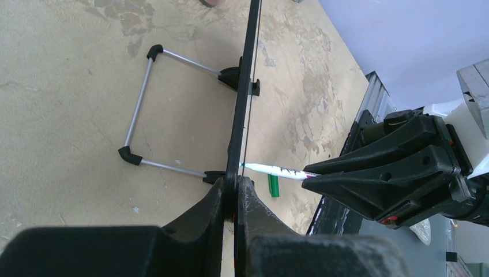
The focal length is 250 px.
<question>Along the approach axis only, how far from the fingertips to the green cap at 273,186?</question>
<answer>About 12.5 centimeters</answer>
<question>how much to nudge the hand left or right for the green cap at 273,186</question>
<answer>4.7 centimeters right</answer>
